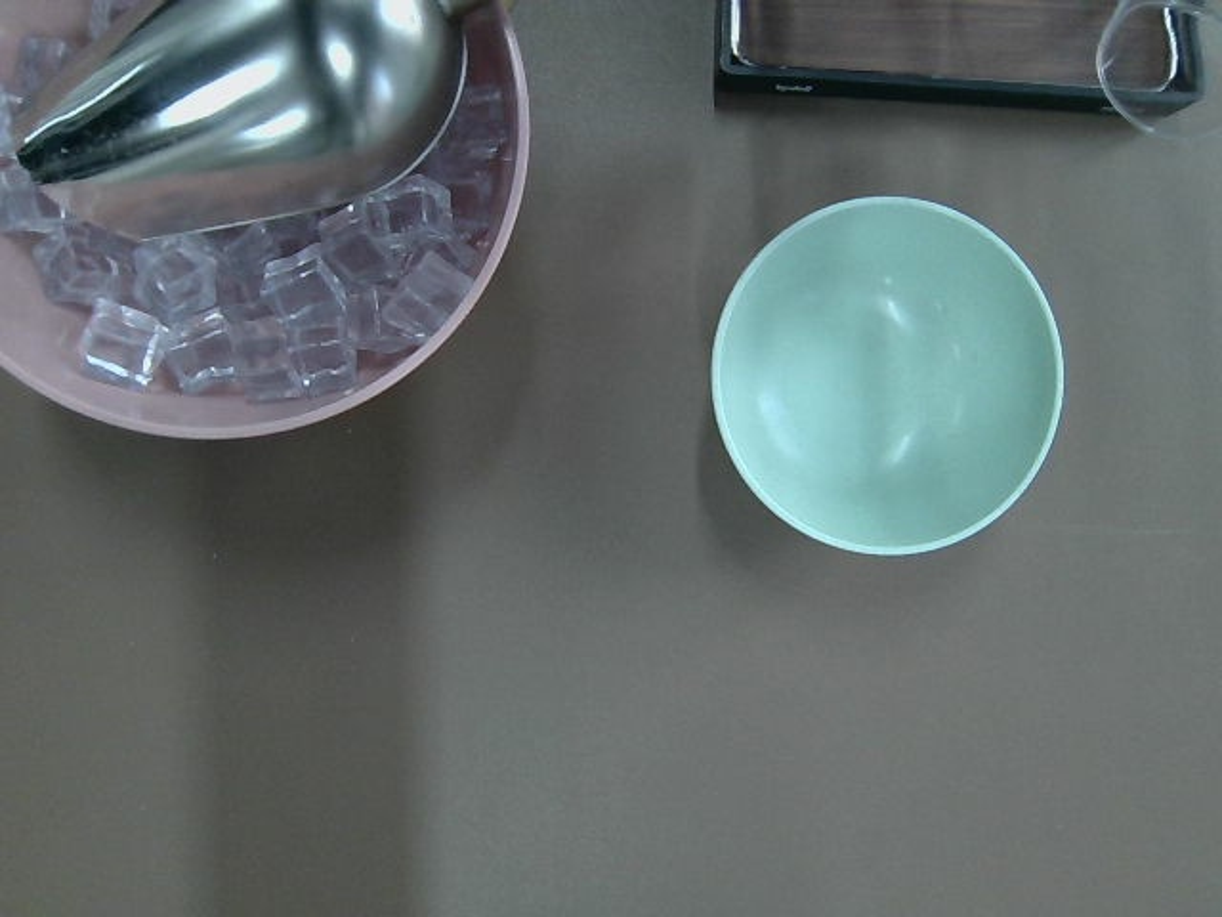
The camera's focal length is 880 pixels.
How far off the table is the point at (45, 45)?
0.07 meters
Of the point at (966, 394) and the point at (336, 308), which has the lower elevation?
the point at (966, 394)
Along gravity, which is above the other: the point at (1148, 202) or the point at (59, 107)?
the point at (59, 107)
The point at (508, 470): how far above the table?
0.00 meters
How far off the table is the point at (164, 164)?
0.09 meters
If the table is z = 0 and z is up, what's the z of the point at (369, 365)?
0.06 meters
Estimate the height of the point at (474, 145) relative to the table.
0.06 meters
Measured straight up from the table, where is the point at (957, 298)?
0.03 meters
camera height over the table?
0.38 meters
